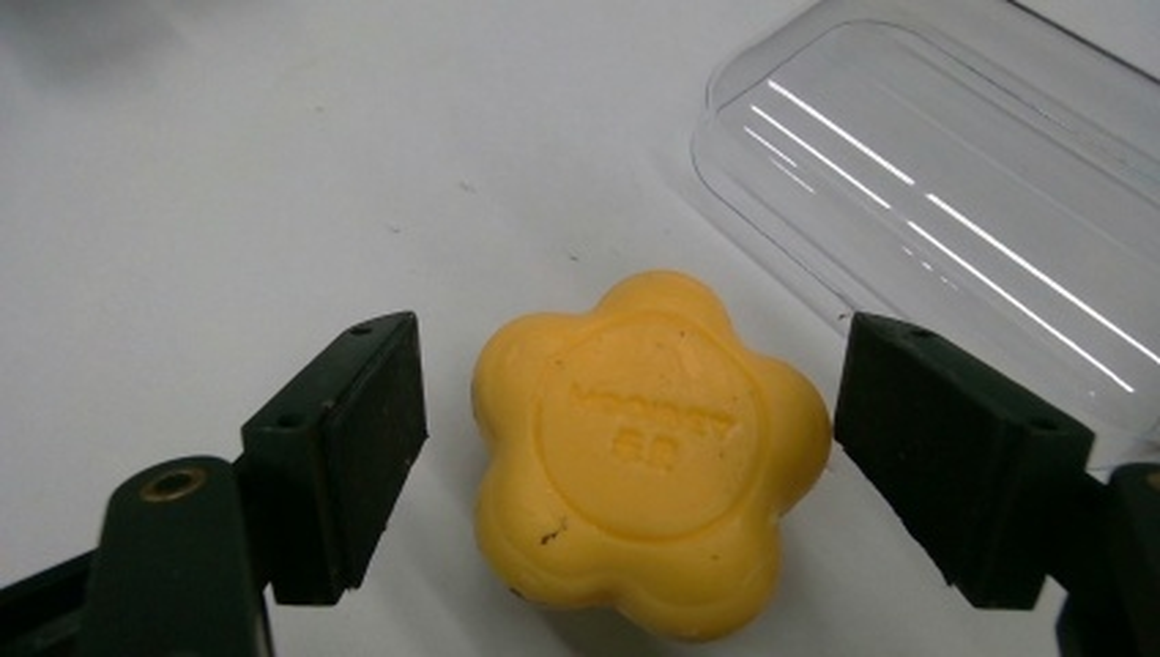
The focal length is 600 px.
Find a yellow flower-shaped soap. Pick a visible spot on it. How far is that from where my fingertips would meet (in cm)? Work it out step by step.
Where the fingertips would meet: at (626, 362), depth ≈ 11.2 cm
Yellow flower-shaped soap: at (655, 428), depth ≈ 9.6 cm
Forward = object depth - fingertip depth = 9.6 - 11.2 = -1.6 cm
Right of the fingertips ≈ 0.3 cm
Down from the fingertips ≈ 1.0 cm
Straight-line distance = √(forward² + right² + down²) = √((-1.6)² + 0.3² + 1.0²) = 1.9 cm
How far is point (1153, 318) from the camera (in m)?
0.144
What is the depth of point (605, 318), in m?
0.107
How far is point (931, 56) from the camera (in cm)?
18.3
